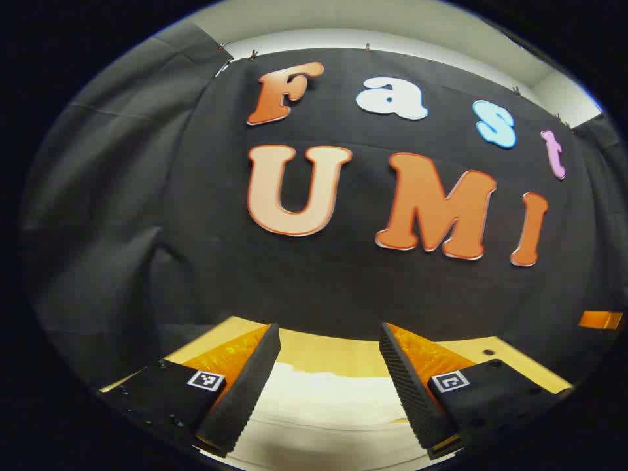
the spot at pixel 163,179 camera range (cm):
57.8
the wooden table at pixel 331,353 or the spot at pixel 304,366 nearer camera:
spot at pixel 304,366
the spot at pixel 448,111 camera range (cm):
50.7
